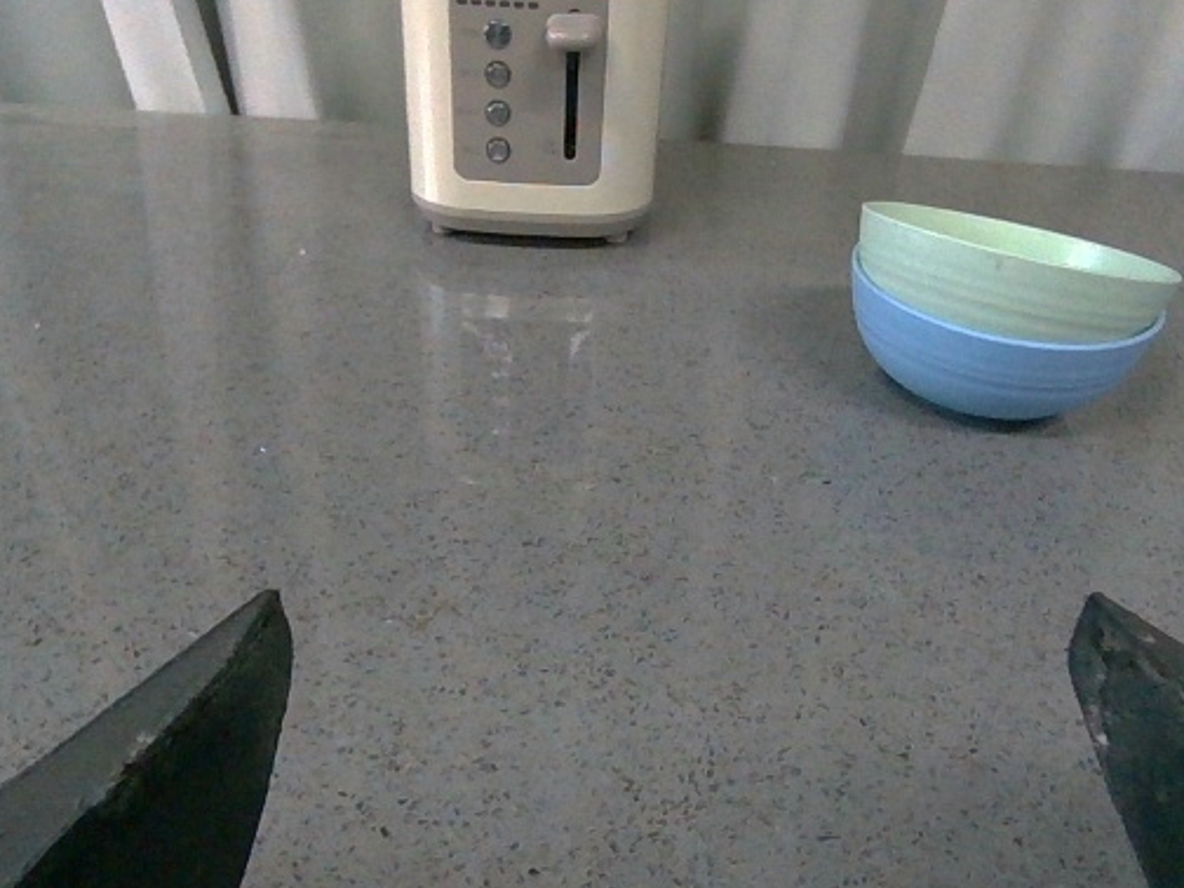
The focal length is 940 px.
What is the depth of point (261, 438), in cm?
38.7
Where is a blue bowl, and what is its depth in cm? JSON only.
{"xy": [964, 370], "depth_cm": 38.1}
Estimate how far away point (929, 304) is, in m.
0.381
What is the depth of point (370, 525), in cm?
34.2
